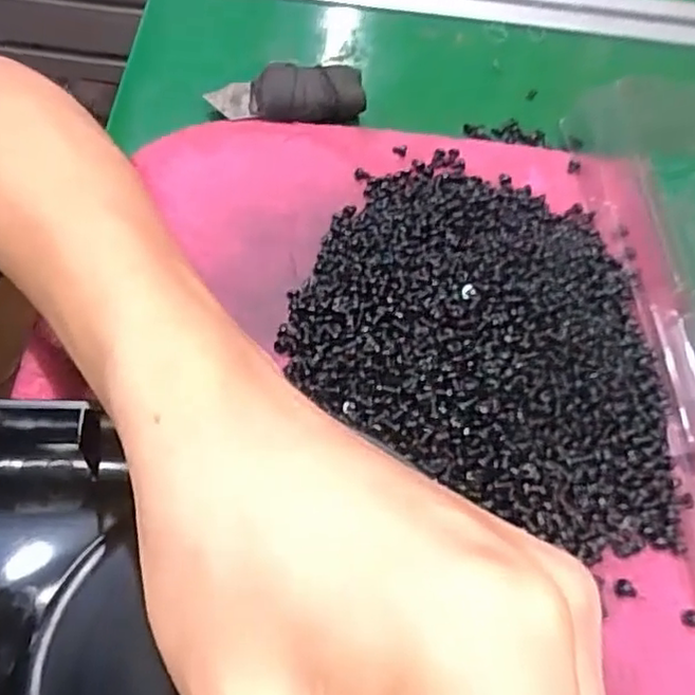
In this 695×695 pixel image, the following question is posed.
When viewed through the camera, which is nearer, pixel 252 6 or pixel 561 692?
pixel 561 692

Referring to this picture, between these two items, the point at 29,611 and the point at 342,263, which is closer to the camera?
the point at 29,611

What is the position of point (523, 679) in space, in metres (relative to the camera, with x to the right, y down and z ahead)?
(0.023, 0.045, 0.109)

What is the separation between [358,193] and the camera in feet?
0.963

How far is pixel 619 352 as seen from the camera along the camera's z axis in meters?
0.260

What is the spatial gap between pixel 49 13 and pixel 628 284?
0.344 metres

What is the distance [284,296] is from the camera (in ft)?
0.872

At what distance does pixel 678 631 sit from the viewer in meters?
0.243

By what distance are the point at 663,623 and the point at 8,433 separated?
211 millimetres

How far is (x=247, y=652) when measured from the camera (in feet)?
0.415

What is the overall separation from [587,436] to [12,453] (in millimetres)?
186

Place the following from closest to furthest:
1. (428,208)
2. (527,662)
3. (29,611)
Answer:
(527,662)
(29,611)
(428,208)

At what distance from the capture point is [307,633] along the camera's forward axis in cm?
12.1

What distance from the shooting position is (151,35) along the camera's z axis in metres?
0.333

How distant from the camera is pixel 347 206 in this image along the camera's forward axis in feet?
0.945

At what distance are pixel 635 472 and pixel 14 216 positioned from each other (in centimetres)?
21.9

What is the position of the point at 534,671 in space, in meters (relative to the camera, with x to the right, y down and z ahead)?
(0.025, 0.044, 0.110)

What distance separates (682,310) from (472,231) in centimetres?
7.7

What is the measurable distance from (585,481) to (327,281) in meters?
0.108

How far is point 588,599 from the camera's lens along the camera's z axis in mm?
136

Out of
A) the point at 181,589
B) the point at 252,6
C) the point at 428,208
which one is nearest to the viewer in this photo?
the point at 181,589

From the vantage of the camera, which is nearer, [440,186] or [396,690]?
[396,690]

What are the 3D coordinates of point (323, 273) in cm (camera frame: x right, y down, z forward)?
(-1.1, -3.0, 26.8)
